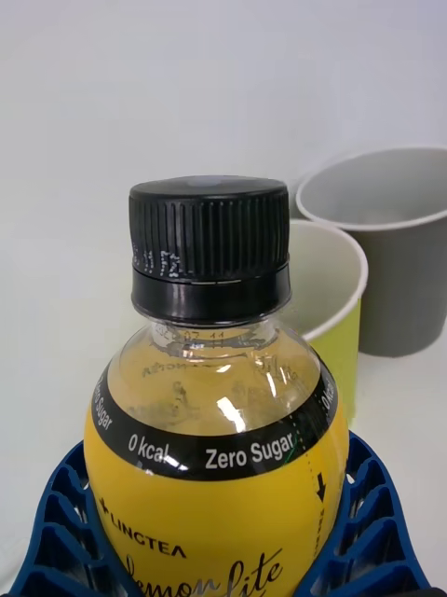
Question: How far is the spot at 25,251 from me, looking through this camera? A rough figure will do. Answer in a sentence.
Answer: The spot at 25,251 is at a depth of 33 cm.

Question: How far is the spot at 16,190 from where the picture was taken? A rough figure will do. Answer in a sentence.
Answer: Relative to the camera, the spot at 16,190 sits at a depth of 31 cm.

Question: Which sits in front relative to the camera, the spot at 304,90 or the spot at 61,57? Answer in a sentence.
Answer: The nearer to the camera, of the spot at 304,90 and the spot at 61,57, is the spot at 61,57.

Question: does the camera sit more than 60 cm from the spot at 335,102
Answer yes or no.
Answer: No.

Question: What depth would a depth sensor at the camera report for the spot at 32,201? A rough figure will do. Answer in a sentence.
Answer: From the viewpoint of this photo, the spot at 32,201 is 32 cm away.

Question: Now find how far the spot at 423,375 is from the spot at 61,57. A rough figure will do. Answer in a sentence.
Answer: The direct distance between the spot at 61,57 and the spot at 423,375 works out to 54 cm.

